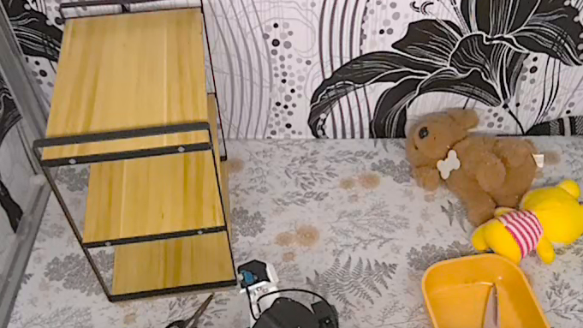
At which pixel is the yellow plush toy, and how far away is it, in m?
(543, 221), 1.030 m
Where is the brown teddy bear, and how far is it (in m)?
(487, 175), 1.034 m
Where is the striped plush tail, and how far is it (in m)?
(561, 125), 1.238 m
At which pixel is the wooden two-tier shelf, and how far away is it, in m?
(139, 172), 0.957 m
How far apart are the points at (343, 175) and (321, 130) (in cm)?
12.5
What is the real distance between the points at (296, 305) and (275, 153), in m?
0.56
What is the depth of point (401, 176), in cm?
118.4
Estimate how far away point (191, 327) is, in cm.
98.4
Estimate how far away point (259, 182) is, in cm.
117.8
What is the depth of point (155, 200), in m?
0.92
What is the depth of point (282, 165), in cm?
120.2
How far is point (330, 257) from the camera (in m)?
1.07
